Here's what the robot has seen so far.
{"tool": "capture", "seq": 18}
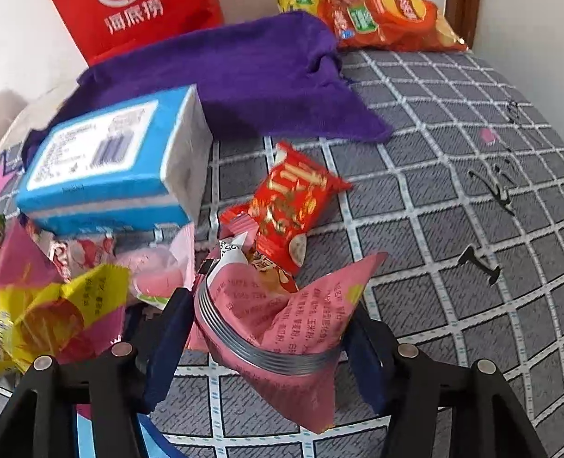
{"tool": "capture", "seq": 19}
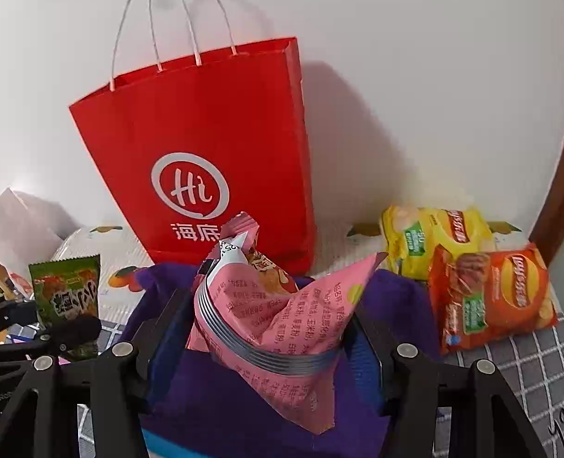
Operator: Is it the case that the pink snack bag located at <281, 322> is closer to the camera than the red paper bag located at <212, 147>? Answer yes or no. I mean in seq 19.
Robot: yes
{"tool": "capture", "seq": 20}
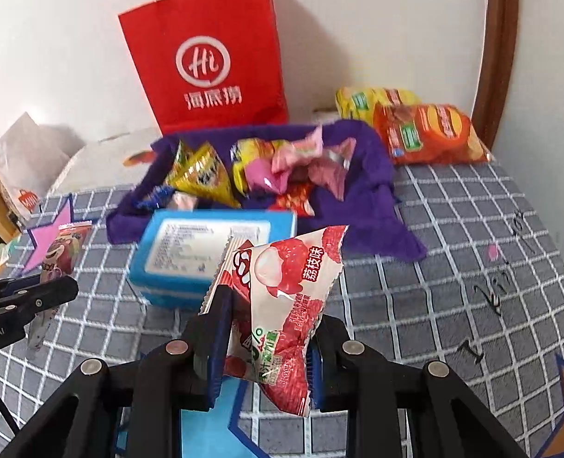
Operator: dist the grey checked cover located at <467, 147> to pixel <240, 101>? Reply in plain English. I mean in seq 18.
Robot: Somewhere around 18.7 cm.
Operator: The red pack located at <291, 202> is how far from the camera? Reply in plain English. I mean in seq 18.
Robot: That's 15.9 cm.
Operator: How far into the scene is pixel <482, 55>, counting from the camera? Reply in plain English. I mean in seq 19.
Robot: The camera is 24.4 cm from pixel <482, 55>.
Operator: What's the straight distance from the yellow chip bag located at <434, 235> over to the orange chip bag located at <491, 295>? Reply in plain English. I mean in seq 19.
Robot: Looks like 10.7 cm.
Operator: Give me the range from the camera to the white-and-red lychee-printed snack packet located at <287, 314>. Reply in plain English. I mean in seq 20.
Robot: It's 9.5 cm away.
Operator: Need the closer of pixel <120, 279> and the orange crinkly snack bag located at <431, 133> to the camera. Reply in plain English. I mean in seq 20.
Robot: The closer one is pixel <120, 279>.
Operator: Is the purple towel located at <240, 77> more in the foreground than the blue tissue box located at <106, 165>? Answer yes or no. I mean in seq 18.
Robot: no
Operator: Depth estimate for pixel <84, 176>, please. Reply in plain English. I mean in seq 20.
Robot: Pixel <84, 176> sits about 46.6 cm away.
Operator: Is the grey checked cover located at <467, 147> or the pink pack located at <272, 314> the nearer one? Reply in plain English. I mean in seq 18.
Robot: The pink pack.
